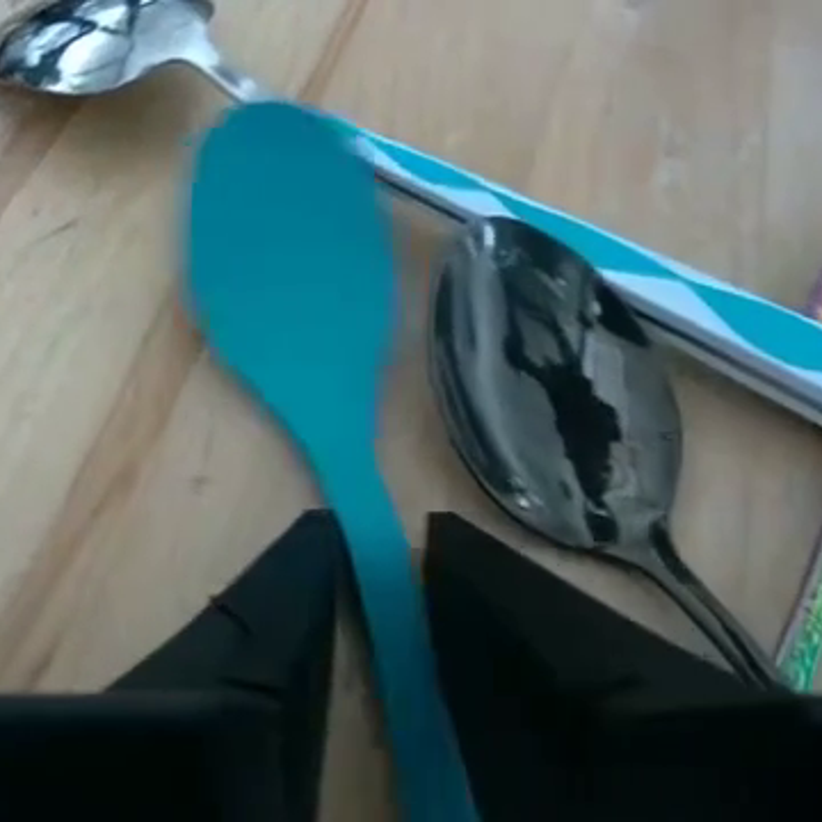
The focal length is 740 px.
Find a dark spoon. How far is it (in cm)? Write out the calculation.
Location: (555, 412)
Endpoints: (493, 499), (680, 432)
Apparent size = √((680 − 493)² + (499 − 432)²) = 199 px
True size ≈ 2.5 cm
Depth = focal length × true size ÷ apparent size = 740 × 2.5 ÷ 199 = 9.3 cm
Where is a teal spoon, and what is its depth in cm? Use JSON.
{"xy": [300, 252], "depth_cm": 10.3}
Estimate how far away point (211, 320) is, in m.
0.10
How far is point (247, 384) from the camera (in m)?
0.10
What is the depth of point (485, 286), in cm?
9.8
